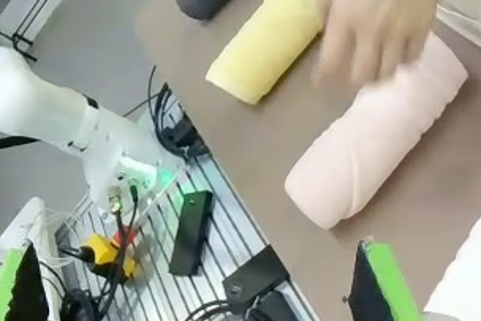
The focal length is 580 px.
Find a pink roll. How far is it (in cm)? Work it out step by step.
Location: (350, 160)
Edge pixels: (304, 214), (448, 47)
Size in the image = √((448 − 304)² + (214 − 47)²) = 221 px
Physical size ≈ 21.7 cm
Depth = focal length × physical size / size in the image = 580 × 21.7 / 221 = 57.0 cm
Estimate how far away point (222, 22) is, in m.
0.947
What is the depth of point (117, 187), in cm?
110.3
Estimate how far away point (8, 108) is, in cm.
93.3
